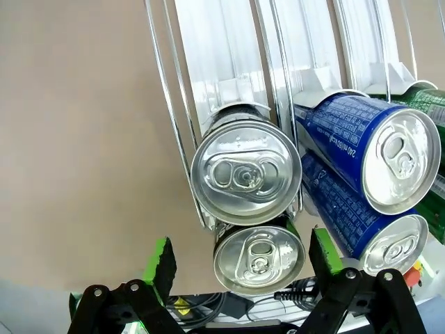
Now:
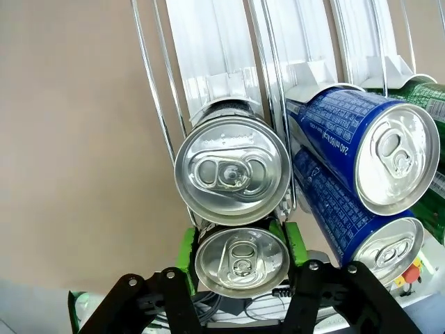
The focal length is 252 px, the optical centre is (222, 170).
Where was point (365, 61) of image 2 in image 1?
[368, 68]
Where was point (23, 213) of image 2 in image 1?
[28, 214]
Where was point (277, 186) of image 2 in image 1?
[289, 187]
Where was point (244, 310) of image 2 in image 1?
[246, 313]
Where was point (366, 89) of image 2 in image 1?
[369, 95]
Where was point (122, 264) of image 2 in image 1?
[126, 266]
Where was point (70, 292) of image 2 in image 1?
[71, 294]
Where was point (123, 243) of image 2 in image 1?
[129, 245]
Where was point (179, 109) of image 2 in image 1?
[188, 112]
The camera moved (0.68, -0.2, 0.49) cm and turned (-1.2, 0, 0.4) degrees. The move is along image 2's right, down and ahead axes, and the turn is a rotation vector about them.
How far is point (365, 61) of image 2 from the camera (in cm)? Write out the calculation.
Match in image 1: (368, 68)
Lens distortion: too large to triangulate
Estimated depth ~ 19.6 cm
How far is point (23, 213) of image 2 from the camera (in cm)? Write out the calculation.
Match in image 1: (28, 214)
Lens distortion: too large to triangulate
Estimated depth ~ 27.1 cm
